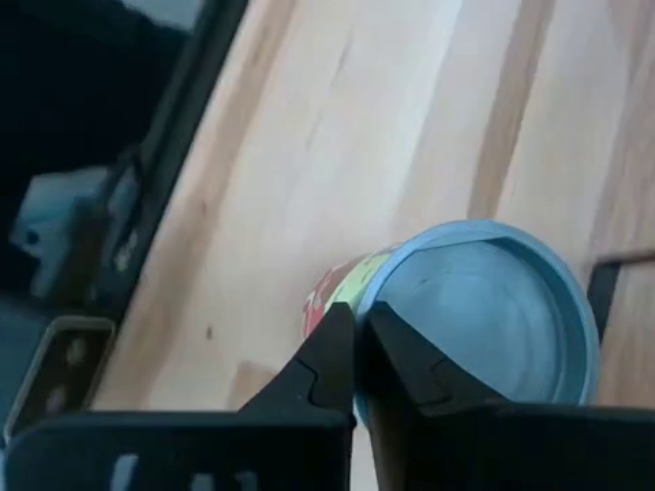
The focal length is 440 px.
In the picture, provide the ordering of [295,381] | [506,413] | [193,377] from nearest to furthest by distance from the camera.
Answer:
[506,413] → [295,381] → [193,377]

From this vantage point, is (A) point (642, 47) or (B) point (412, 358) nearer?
(B) point (412, 358)

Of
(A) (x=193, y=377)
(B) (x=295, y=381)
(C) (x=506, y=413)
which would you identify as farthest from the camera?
(A) (x=193, y=377)

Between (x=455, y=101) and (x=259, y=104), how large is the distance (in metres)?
0.08

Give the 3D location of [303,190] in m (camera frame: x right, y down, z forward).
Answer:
(-0.010, -0.022, 0.177)

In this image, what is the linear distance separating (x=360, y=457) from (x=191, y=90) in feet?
0.53

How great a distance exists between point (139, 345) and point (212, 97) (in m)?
0.10

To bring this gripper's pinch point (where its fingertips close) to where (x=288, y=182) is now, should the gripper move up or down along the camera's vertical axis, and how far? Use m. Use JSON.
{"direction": "up", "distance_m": 0.045}

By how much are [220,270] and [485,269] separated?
10.0cm

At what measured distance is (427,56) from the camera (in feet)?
0.61

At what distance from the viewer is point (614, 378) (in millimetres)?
173

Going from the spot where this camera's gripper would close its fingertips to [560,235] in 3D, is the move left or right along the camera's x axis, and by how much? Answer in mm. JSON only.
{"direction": "right", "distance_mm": 86}

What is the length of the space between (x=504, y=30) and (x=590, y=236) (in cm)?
9.2

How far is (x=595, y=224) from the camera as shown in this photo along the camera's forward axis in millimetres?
180

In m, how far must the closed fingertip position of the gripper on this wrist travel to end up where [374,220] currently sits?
0.07

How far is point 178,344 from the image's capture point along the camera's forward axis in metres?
0.17

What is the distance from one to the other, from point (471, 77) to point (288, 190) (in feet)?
0.29

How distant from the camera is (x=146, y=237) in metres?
0.17

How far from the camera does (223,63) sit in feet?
0.60

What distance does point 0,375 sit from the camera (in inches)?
4.04

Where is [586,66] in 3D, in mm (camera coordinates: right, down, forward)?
(107, -75, 187)

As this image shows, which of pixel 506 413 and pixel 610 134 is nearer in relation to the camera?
pixel 506 413

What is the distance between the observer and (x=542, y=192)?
18.0 cm

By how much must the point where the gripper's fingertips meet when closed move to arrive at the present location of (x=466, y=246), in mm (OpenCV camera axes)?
(28, -19, 1)

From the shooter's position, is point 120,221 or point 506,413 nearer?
point 506,413

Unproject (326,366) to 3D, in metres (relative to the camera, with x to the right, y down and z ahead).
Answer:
(0.000, 0.019, 0.071)

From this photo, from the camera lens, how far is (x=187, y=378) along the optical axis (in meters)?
0.16
